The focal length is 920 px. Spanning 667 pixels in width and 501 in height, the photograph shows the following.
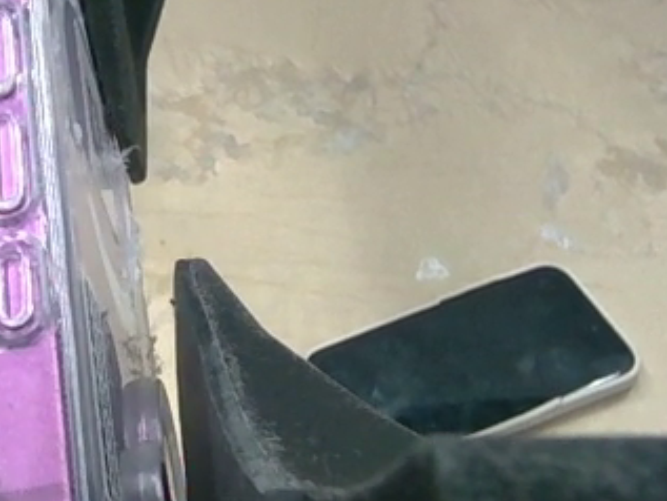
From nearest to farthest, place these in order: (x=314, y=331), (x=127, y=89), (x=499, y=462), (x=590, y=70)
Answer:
(x=499, y=462), (x=127, y=89), (x=314, y=331), (x=590, y=70)

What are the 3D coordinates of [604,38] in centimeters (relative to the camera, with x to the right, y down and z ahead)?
(17.1, -13.9, 63.6)

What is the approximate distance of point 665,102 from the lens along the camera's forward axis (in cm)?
59.8

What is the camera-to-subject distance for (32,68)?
3.68 inches

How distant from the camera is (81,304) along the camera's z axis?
0.284 feet

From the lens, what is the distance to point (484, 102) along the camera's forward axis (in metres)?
0.603

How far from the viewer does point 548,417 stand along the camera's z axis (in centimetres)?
46.1

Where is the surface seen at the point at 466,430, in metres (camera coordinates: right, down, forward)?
(0.057, 0.082, 0.449)

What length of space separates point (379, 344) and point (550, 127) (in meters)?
0.194

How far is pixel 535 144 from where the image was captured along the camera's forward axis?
57.9 centimetres

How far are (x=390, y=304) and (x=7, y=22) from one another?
16.57 inches

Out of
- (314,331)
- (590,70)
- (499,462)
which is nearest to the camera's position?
(499,462)

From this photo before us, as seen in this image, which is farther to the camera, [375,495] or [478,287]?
[478,287]

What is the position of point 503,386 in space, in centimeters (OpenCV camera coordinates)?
(7.6, 6.3, 46.4)

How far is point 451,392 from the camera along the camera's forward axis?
1.515 ft

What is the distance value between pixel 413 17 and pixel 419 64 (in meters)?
0.049

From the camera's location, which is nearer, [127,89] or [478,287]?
[127,89]

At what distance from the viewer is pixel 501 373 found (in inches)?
18.44

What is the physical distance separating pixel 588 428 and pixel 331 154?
0.705 ft

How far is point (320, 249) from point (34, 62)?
0.439 meters

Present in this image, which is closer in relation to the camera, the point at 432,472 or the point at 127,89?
the point at 432,472

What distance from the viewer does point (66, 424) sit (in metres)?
0.077

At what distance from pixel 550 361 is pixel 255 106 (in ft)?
0.819
